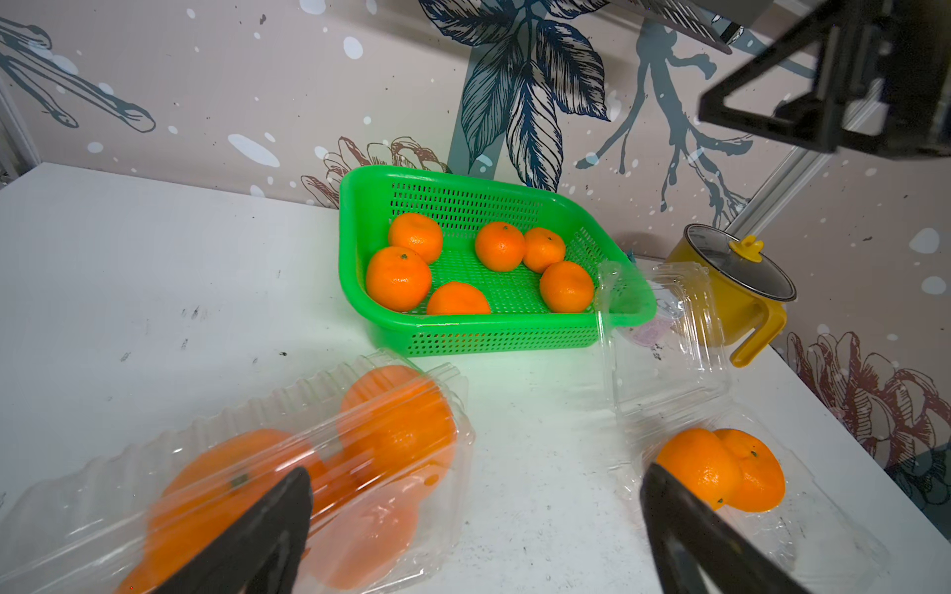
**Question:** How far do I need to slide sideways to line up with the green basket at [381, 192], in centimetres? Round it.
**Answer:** Relative to the jaws, the side-to-side position of the green basket at [381, 192] is 12 cm to the left.

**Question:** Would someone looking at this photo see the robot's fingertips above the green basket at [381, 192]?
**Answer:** No.

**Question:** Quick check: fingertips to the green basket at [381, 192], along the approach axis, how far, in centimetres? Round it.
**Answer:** Only counting the approach direction, the green basket at [381, 192] is forward of the fingertip plane by 40 cm.

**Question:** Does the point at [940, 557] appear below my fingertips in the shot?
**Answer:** Yes.

